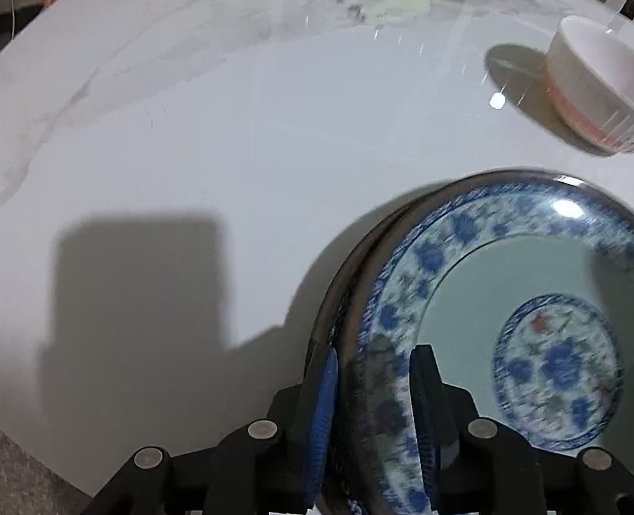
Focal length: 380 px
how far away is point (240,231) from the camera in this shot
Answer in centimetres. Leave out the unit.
17.8

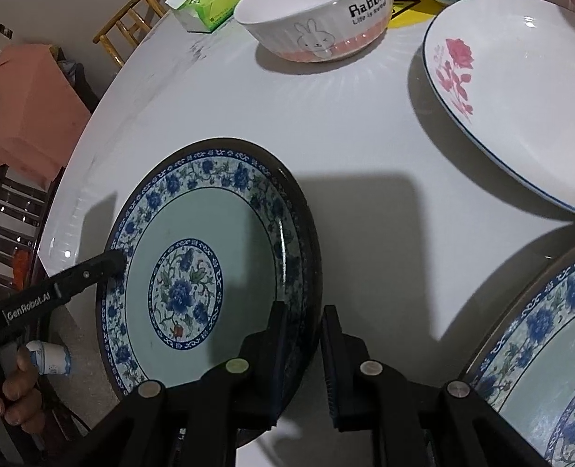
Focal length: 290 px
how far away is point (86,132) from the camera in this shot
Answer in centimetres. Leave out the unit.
45.8

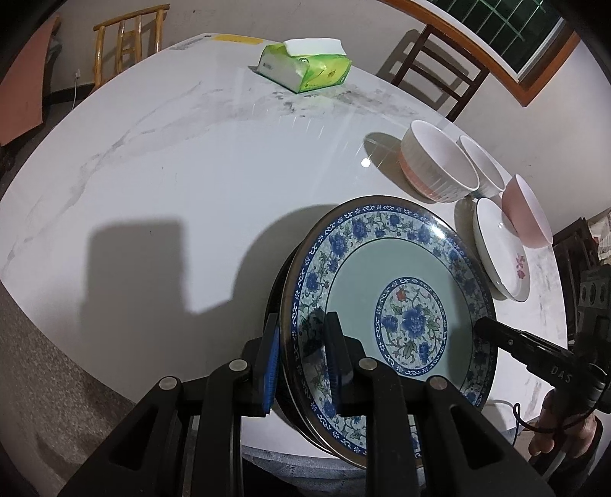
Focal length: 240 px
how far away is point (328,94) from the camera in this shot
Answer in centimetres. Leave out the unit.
31.5

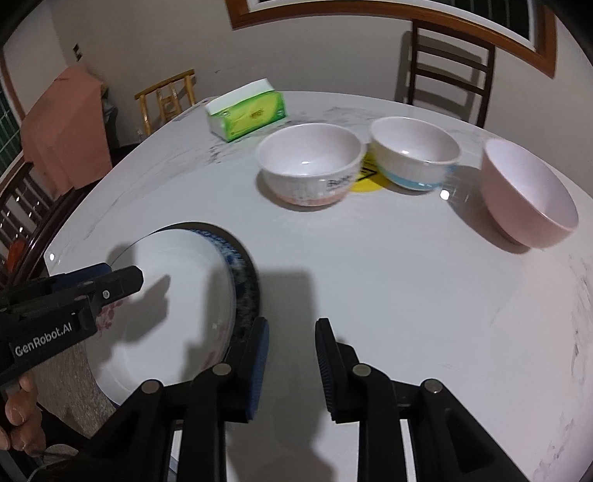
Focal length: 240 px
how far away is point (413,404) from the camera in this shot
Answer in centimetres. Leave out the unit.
6.0

